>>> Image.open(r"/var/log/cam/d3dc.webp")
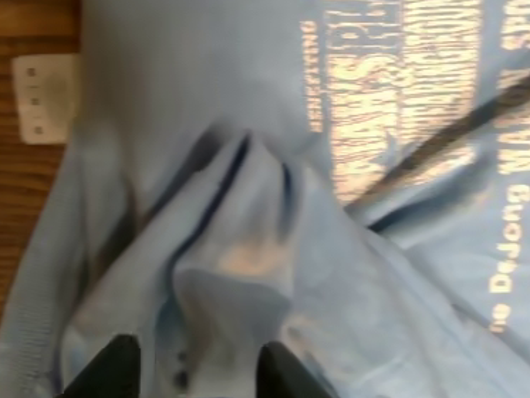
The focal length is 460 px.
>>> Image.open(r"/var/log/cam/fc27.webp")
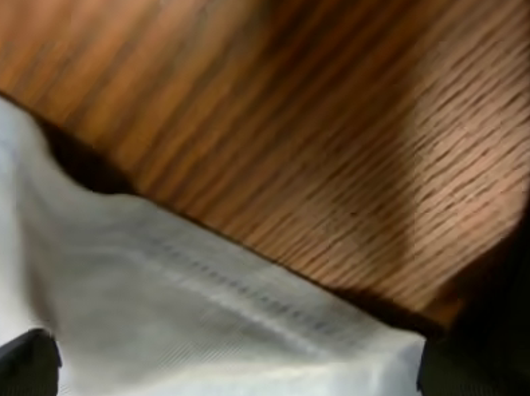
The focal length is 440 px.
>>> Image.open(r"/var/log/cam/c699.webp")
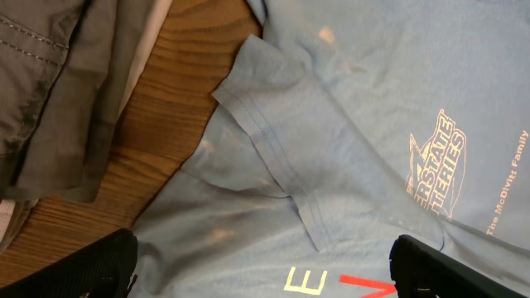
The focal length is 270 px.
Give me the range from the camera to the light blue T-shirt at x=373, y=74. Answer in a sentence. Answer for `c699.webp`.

The depth of the light blue T-shirt at x=373, y=74 is 0.211 m.

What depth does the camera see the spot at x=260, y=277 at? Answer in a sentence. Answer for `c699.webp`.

The depth of the spot at x=260, y=277 is 0.221 m.

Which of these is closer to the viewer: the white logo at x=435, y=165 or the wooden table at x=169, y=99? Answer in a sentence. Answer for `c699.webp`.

Looking at the white logo at x=435, y=165 and the wooden table at x=169, y=99, what sits nearer the lens is the wooden table.

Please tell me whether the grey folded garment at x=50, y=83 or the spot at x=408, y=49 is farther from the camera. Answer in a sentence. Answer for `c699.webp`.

Of the grey folded garment at x=50, y=83 and the spot at x=408, y=49, the one with the larger depth is the spot at x=408, y=49.

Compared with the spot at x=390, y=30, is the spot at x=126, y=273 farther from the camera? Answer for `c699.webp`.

No.

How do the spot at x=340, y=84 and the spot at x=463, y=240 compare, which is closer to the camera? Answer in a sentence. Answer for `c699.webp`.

In the depth comparison of the spot at x=340, y=84 and the spot at x=463, y=240, the closer one is the spot at x=340, y=84.

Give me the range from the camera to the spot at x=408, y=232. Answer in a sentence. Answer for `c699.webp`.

The z-distance from the camera to the spot at x=408, y=232 is 0.228 m.

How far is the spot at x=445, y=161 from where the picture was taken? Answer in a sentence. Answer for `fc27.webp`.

Looking through the camera, the spot at x=445, y=161 is about 0.094 m away.

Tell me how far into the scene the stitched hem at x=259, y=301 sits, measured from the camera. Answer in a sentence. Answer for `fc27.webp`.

The z-distance from the camera to the stitched hem at x=259, y=301 is 0.117 m.

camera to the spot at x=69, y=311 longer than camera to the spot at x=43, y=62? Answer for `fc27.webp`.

Yes.

